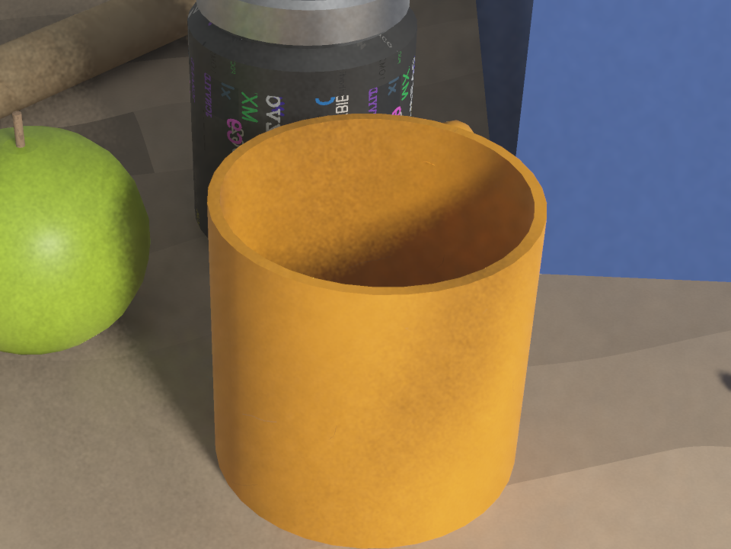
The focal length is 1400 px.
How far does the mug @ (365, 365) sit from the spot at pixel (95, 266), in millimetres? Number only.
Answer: 100
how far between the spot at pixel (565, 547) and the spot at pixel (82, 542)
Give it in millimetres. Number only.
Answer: 123
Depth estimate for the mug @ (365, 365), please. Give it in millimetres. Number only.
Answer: 322
